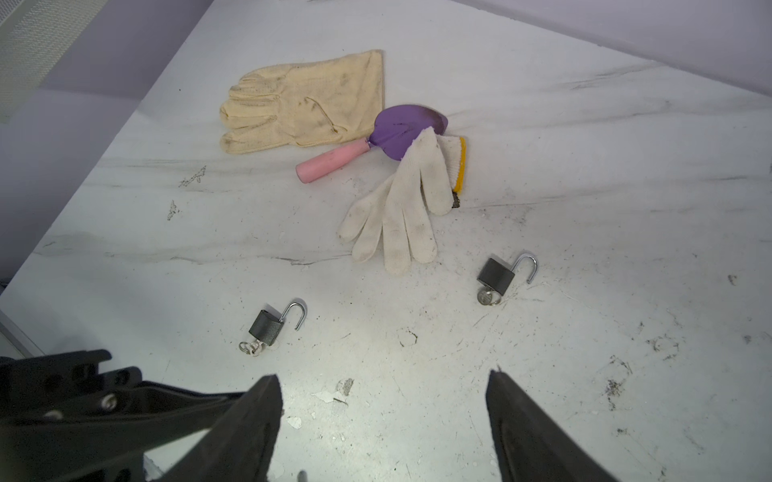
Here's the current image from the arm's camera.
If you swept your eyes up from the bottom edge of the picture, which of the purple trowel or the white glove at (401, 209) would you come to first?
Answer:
the white glove
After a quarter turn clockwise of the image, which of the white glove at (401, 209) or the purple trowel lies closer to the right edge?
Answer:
the purple trowel
